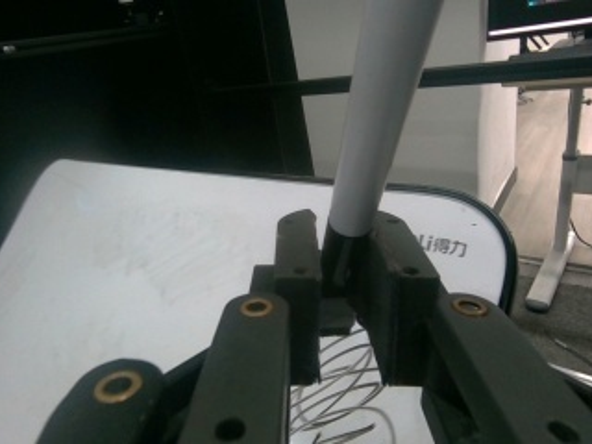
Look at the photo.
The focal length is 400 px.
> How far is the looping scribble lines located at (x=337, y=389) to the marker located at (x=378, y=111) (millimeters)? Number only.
115
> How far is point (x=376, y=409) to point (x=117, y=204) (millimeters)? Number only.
223
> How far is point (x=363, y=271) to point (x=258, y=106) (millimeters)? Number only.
1520
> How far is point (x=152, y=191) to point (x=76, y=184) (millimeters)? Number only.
107
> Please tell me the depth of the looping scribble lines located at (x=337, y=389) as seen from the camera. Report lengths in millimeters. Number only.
147
